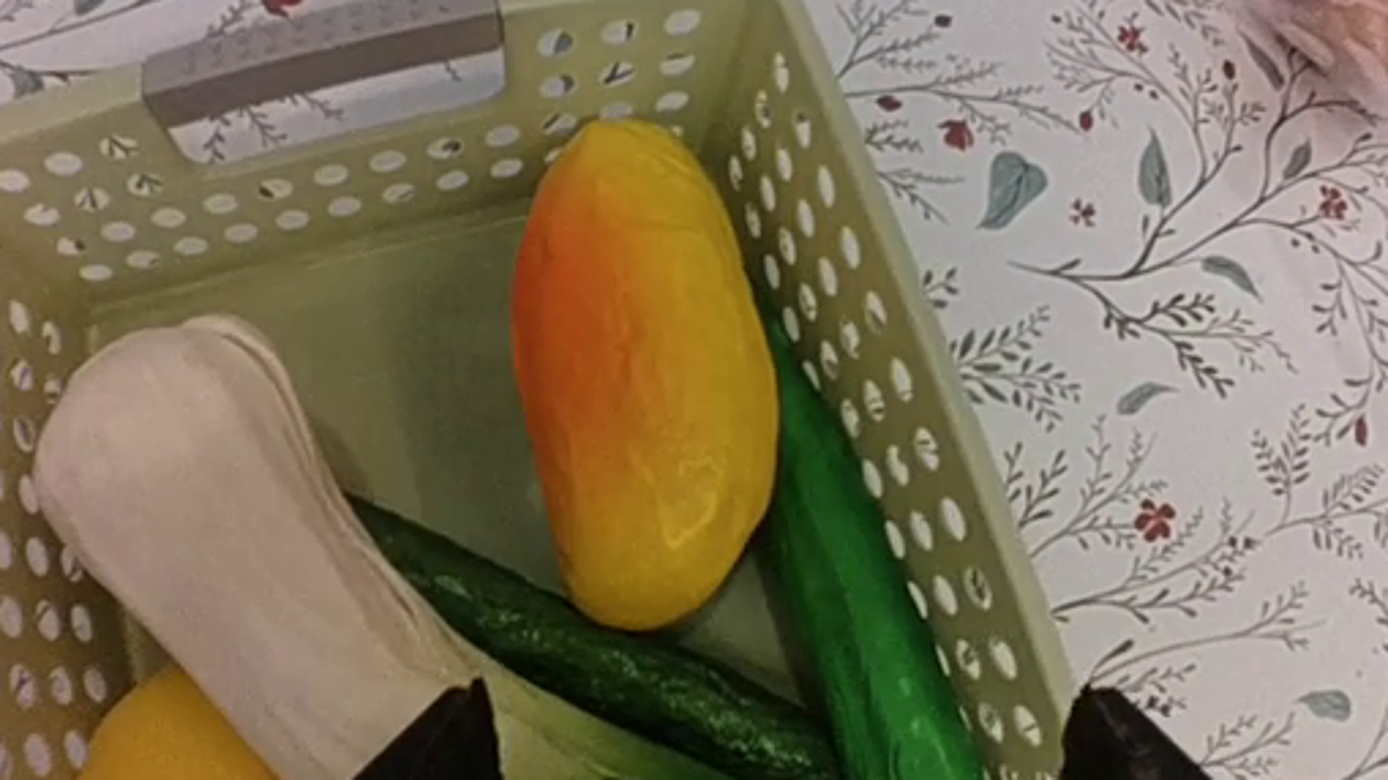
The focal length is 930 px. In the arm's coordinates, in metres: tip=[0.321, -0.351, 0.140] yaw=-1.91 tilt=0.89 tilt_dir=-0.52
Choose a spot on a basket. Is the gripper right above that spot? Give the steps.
Basket: at (69, 227)
Where the gripper would land: (676, 699)
Offset right in the image ≈ -0.159 m
Offset up in the image ≈ 0.092 m
Image right, in the arm's axes = (cos(yaw), sin(yaw)) = (cos(-1.91), sin(-1.91)) = (-0.333, -0.943)
Image up, in the arm's axes = (-sin(yaw), cos(yaw)) = (0.943, -0.333)
Move = offset right × image right + offset up × image up = -0.159 × (-0.333, -0.943) + 0.092 × (0.943, -0.333) = (0.140, 0.119) m
Target = tip + move = (0.321, -0.351) + (0.140, 0.119) = (0.461, -0.232) m
Distance to move = √(0.140² + 0.119²) = 0.184 m
Lined up (within 0.02 m)? 0.184 ≥ 0.02, so no
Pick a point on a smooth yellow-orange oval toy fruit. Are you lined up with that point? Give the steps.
Smooth yellow-orange oval toy fruit: at (644, 375)
Where the gripper would land: (676, 699)
Offset right in the image ≈ -0.012 m
Offset up in the image ≈ 0.065 m
Image right, in the arm's axes = (cos(yaw), sin(yaw)) = (cos(-1.91), sin(-1.91)) = (-0.333, -0.943)
Image up, in the arm's axes = (-sin(yaw), cos(yaw)) = (0.943, -0.333)
Move = offset right × image right + offset up × image up = -0.012 × (-0.333, -0.943) + 0.065 × (0.943, -0.333) = (0.065, -0.010) m
Target = tip + move = (0.321, -0.351) + (0.065, -0.010) = (0.386, -0.361) m
Distance to move = √(0.065² + (-0.010)²) = 0.066 m
Lined up (within 0.02 m)? 0.066 ≥ 0.02, so no
